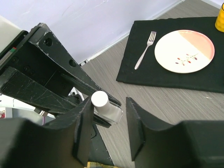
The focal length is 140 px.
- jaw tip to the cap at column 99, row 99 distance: 26 mm.
